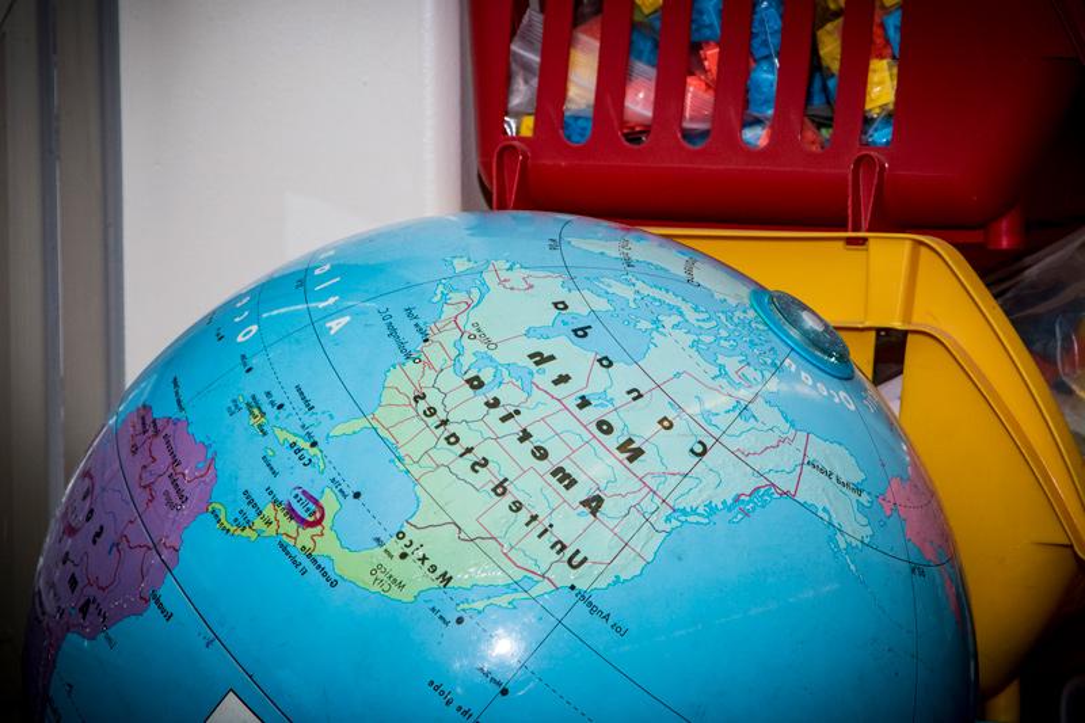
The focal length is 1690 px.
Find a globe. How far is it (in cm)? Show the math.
Location: (499, 503)
Opposite edges: (58, 510), (933, 497)
Size in pixels = √((933 - 58)² + (510 - 497)²) = 875 px
Real size ≈ 27.5 cm
Distance = focal length · real size / size in pixels = 1690 · 27.5 / 875 = 53.1 cm
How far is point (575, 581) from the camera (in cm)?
50.7
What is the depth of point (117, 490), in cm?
55.4
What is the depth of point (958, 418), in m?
0.707
